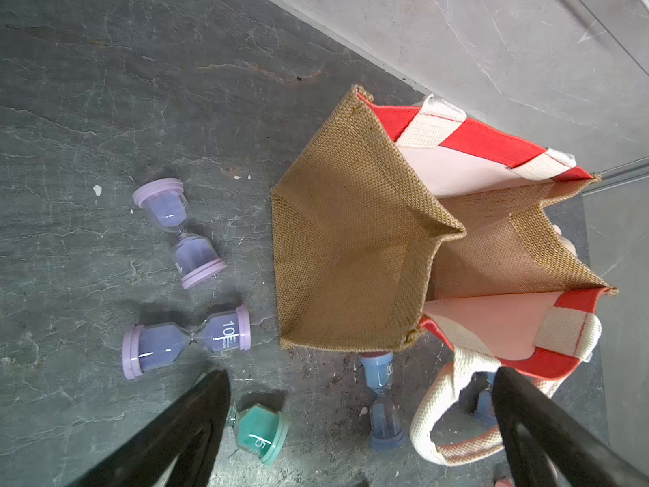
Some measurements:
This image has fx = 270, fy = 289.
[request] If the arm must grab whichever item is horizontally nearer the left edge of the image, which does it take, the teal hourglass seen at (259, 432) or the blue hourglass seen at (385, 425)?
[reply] The teal hourglass
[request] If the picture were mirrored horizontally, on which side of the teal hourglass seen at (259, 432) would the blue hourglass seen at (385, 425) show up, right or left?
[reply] Left
